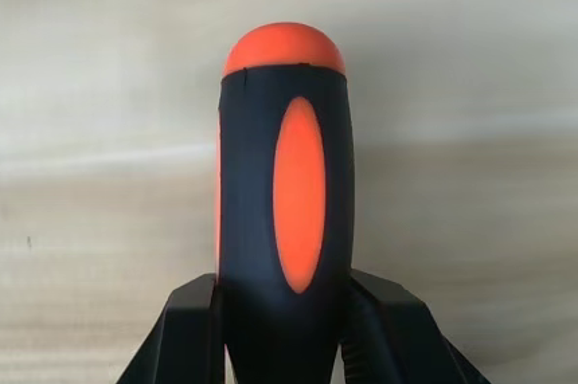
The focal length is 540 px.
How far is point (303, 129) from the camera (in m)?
0.085
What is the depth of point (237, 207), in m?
0.088
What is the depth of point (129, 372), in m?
0.070
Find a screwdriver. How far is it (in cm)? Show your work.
Pixel: (284, 138)
Edge pixels: (221, 290), (347, 290)
Span in the image = 347 - 221 = 126 px
Actual span ≈ 2.1 cm
Depth = focal length * actual span / span in the image = 540 * 2.1 / 126 = 9.0 cm
